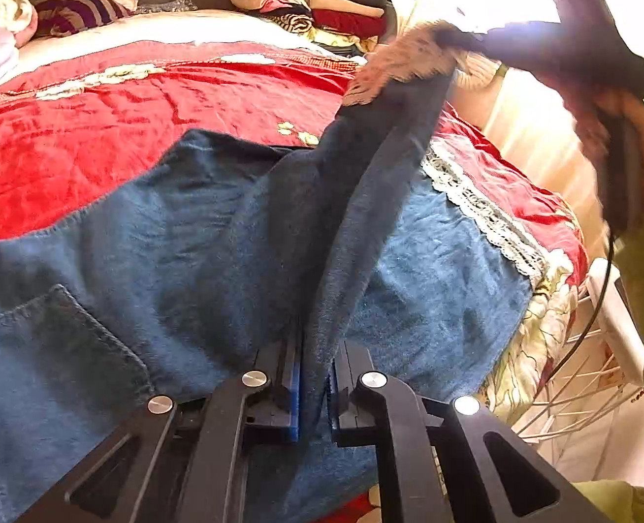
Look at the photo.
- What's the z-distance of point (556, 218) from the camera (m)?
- 0.323 m or so.
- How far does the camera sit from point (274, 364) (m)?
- Around 0.089 m.
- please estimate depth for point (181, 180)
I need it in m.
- 0.163 m or so.
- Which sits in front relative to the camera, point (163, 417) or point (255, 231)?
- Point (163, 417) sits closer.
